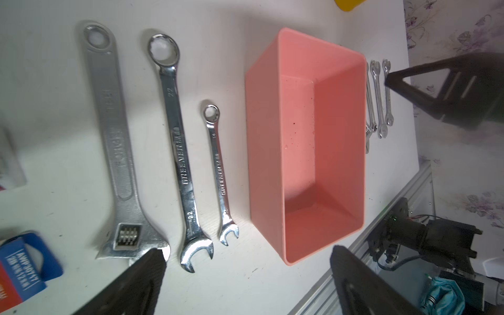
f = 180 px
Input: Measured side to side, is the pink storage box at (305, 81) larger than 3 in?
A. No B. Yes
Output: B
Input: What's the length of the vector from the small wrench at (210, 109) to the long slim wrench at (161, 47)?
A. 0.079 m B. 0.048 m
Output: A
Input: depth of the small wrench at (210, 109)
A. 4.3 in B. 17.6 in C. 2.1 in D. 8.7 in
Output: D
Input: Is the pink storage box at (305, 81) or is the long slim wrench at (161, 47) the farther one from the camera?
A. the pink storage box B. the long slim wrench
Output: A
